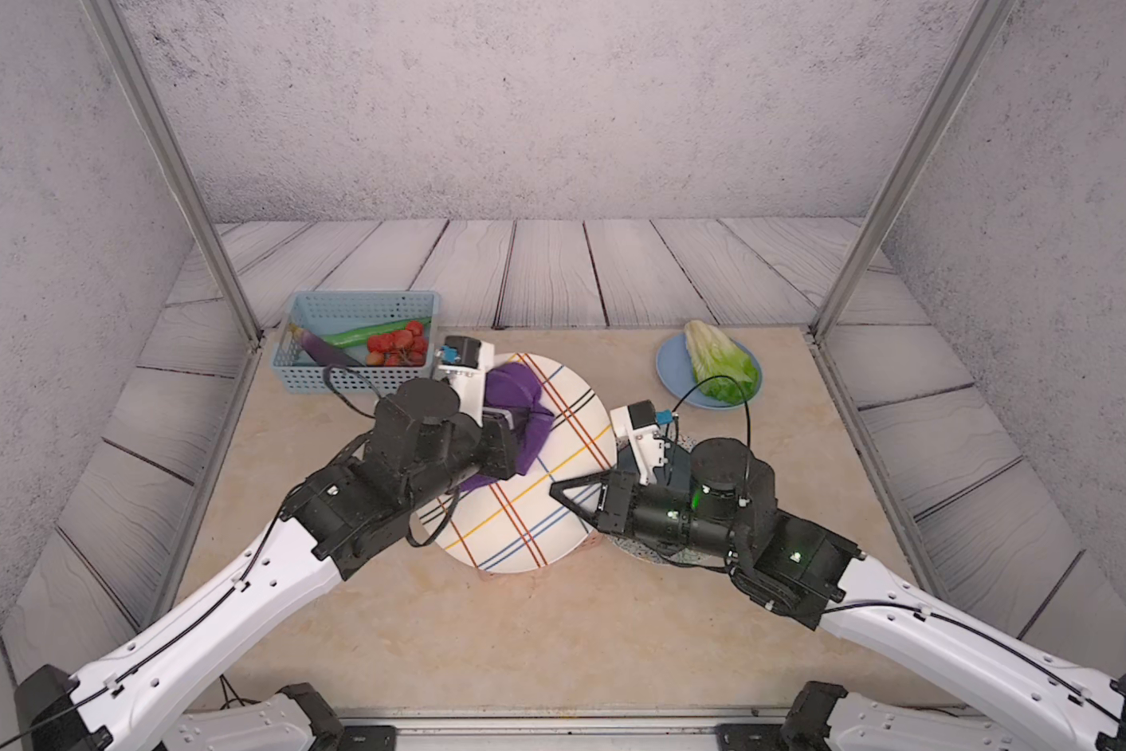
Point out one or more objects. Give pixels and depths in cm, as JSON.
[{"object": "purple eggplant", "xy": [324, 354], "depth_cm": 117.2}]
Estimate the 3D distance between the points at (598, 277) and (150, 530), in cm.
88.2
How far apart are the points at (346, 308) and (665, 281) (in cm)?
64.1
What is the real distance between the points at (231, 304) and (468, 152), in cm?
56.7
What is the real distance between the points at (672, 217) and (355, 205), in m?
0.564
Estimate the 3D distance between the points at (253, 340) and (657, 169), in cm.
86.7
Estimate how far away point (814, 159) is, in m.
0.995
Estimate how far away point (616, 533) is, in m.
0.581
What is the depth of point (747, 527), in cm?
52.8
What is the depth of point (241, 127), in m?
0.950
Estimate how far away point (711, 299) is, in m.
1.222
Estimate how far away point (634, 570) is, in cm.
90.8
